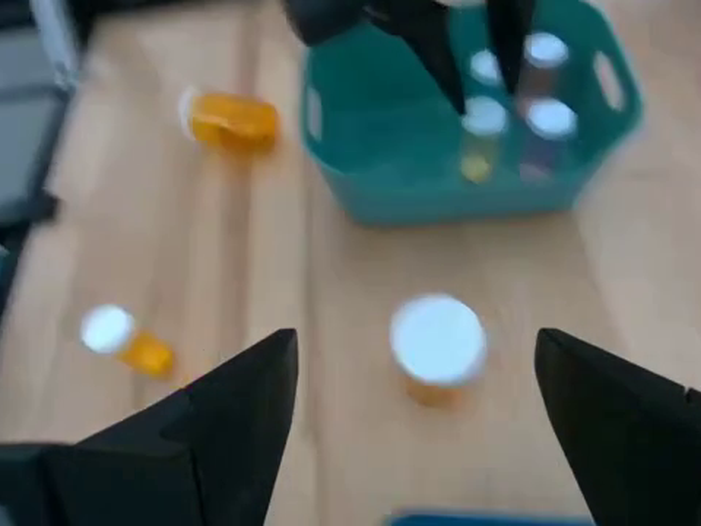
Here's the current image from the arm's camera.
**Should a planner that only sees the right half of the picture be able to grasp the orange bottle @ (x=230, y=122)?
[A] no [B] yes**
A

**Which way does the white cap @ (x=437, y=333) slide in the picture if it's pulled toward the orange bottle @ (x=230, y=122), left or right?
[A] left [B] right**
A

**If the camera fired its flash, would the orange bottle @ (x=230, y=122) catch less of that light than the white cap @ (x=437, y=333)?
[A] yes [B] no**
A

